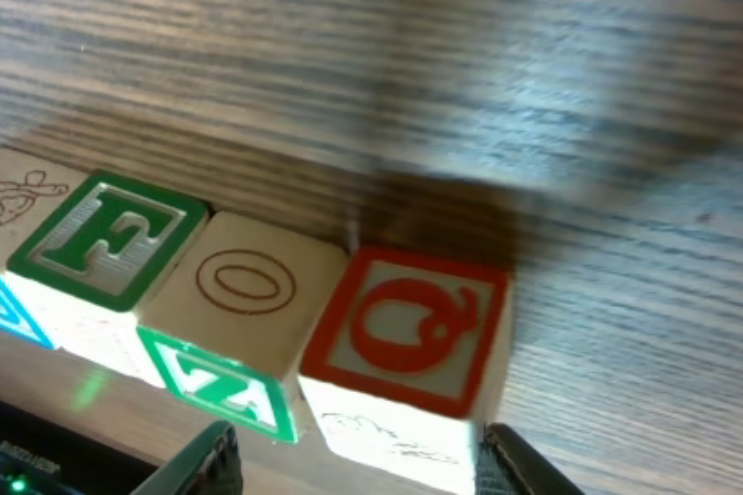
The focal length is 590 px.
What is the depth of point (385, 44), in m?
0.08
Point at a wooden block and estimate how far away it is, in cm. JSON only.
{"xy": [238, 305], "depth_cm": 10.7}
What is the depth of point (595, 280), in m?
0.10
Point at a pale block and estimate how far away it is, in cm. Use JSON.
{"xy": [93, 265], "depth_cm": 11.1}
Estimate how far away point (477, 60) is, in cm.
7.5
